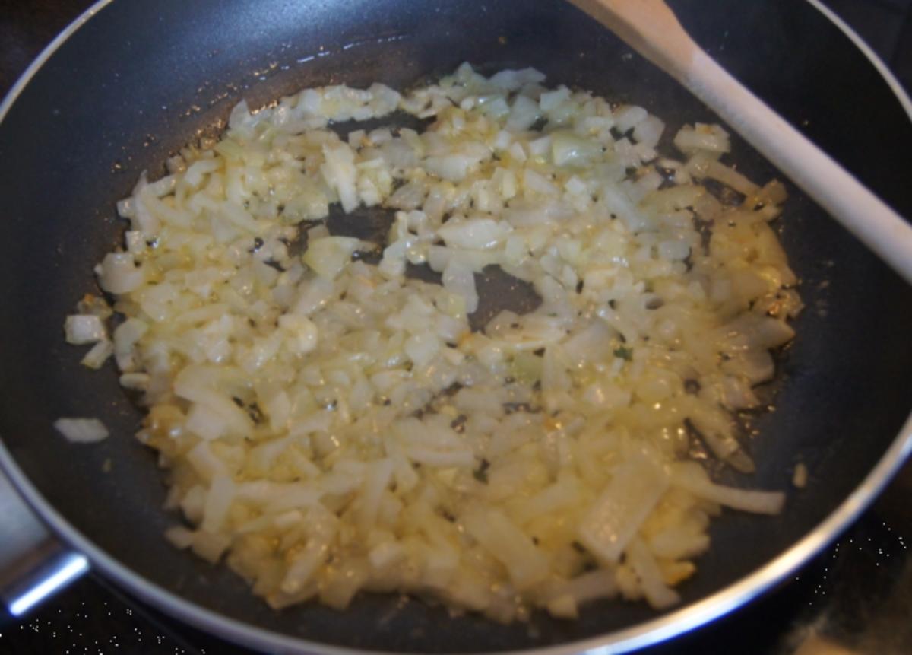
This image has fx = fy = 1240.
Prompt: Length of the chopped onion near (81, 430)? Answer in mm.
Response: 14

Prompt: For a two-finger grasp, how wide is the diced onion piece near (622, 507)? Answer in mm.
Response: 12

